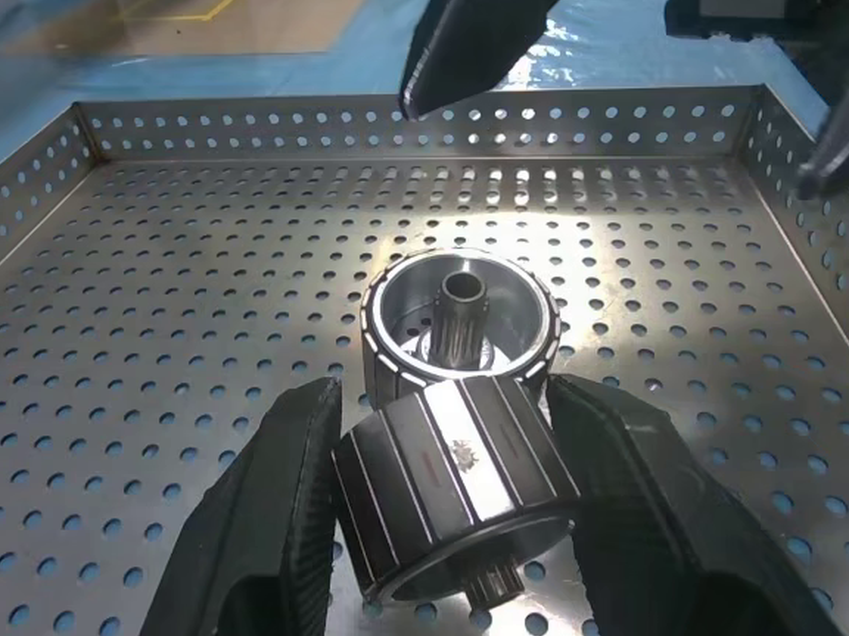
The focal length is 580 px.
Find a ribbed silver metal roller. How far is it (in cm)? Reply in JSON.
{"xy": [457, 488], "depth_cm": 7.8}
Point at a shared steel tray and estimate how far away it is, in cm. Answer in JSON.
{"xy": [162, 267], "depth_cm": 29.0}
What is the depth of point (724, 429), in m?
0.195
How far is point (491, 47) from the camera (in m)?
0.122
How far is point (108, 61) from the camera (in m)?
0.543
